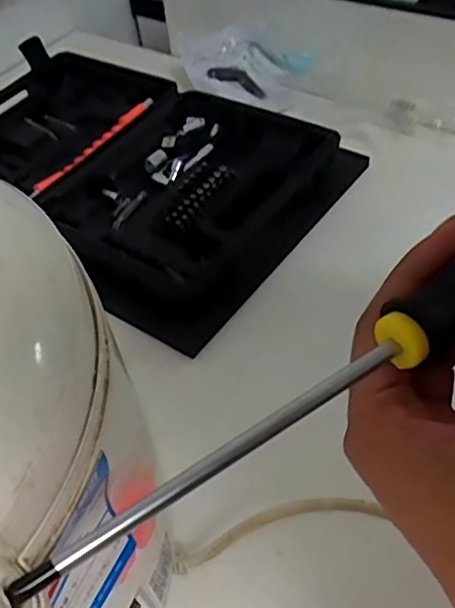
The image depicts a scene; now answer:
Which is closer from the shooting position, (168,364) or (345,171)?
(168,364)

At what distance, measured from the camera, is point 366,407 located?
18.4cm

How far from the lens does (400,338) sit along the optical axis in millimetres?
176

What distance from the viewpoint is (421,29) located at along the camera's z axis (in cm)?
52.1

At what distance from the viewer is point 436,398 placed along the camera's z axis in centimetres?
21.9

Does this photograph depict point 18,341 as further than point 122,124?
No

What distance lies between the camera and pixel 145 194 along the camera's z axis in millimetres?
512

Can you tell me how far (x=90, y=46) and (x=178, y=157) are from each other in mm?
322

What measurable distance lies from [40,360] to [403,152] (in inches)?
18.35

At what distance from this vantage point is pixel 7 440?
0.492 ft

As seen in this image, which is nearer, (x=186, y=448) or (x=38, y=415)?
(x=38, y=415)

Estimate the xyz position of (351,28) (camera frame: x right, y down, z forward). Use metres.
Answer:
(0.106, -0.236, 0.546)

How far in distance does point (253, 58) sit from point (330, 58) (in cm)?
7.0

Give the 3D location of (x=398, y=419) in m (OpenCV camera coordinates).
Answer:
(0.050, 0.034, 0.178)

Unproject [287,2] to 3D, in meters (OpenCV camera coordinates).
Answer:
(0.053, -0.271, 0.572)

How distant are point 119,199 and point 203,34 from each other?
0.212m

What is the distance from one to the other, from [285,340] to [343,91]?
0.278 metres

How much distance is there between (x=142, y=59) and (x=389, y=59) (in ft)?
1.048

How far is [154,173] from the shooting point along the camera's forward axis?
0.523 m

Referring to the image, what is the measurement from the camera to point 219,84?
0.612 metres

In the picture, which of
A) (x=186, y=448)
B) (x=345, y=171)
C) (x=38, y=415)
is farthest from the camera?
(x=345, y=171)

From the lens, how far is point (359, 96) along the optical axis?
56.9cm

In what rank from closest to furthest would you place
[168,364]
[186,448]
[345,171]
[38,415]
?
[38,415] < [186,448] < [168,364] < [345,171]
